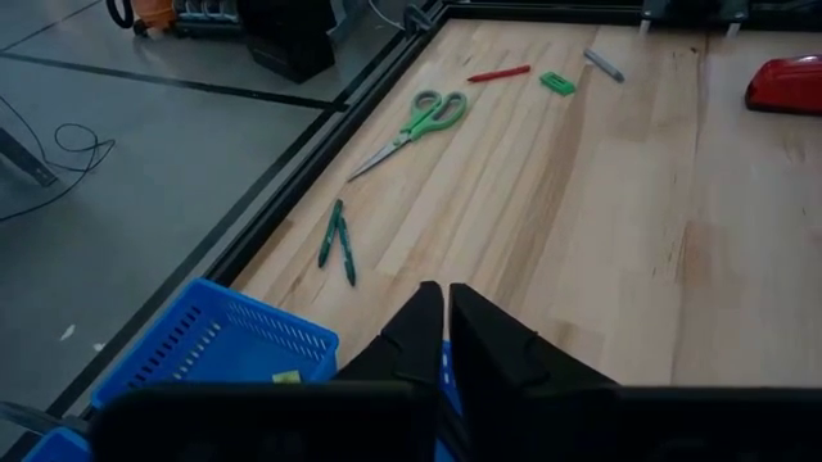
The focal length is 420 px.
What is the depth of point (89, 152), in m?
2.265
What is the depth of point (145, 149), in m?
2.193
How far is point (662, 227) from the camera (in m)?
0.377
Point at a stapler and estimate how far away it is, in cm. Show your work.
Pixel: (786, 85)
Edge pixels: (783, 58), (783, 112)
Size in pixels = 112 - 58 = 54 px
Real size ≈ 5.5 cm
Distance from the camera = focal length × real size / size in pixels = 420 × 5.5 / 54 = 42.8 cm
